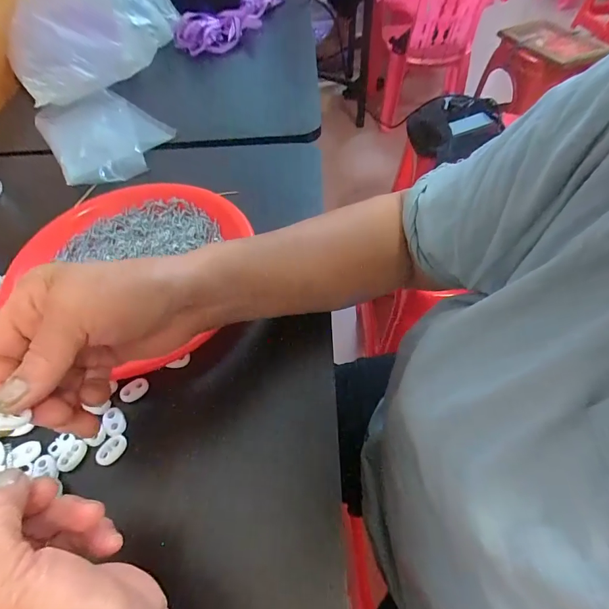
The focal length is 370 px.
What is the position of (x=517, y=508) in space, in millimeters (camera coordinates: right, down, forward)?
(111, 106, 196)

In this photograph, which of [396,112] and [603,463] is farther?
[396,112]

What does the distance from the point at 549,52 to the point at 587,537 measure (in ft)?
5.636

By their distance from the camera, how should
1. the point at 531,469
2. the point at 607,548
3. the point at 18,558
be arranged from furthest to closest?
1. the point at 531,469
2. the point at 607,548
3. the point at 18,558

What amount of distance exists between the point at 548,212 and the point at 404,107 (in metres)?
2.369

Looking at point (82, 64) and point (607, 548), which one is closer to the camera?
point (607, 548)

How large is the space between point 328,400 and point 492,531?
26.9cm

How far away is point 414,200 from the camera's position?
321 millimetres

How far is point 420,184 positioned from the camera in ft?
1.055

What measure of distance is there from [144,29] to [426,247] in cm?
58.3

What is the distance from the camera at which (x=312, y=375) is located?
464mm

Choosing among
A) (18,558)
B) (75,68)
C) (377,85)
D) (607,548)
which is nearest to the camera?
(18,558)

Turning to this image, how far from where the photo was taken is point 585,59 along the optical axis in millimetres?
1325

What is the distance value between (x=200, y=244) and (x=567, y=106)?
1.034ft

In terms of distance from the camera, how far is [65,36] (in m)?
0.536

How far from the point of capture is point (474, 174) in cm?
26.6

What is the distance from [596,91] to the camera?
190 mm

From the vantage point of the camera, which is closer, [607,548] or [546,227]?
[607,548]

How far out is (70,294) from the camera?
0.646ft

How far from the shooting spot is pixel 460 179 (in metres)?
0.275

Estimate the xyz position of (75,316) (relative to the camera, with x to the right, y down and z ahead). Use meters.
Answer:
(-0.121, 0.006, 0.197)

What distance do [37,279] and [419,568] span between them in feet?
1.059

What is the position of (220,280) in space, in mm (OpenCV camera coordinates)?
(-54, -16, 243)
